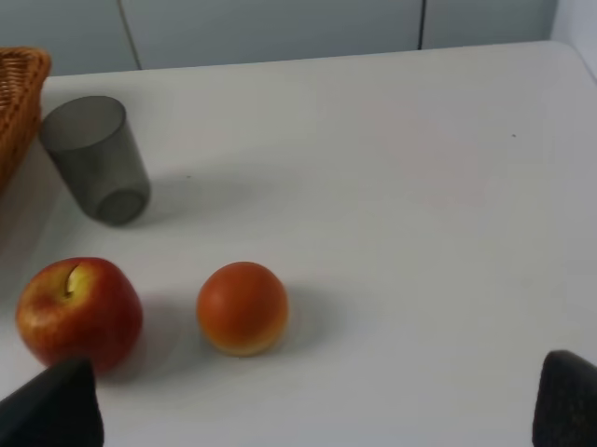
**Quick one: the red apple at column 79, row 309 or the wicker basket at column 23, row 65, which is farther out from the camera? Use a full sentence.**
In this photo, of the wicker basket at column 23, row 65 and the red apple at column 79, row 309, the more distant one is the wicker basket.

